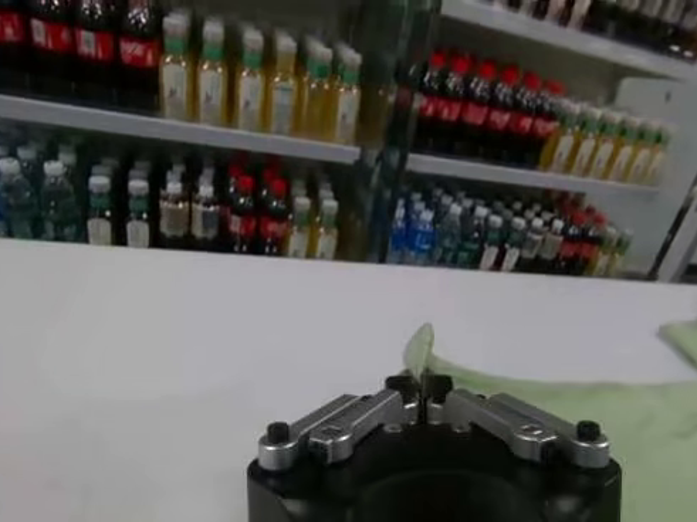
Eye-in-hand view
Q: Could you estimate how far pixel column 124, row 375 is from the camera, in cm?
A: Roughly 27.1 cm
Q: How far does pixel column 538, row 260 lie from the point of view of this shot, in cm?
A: Roughly 140.5 cm
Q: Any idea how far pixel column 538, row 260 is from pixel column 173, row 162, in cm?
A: Roughly 106.9 cm
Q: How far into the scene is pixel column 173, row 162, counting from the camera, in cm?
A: Roughly 121.3 cm
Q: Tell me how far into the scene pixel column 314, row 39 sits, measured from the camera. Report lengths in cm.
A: Roughly 110.9 cm
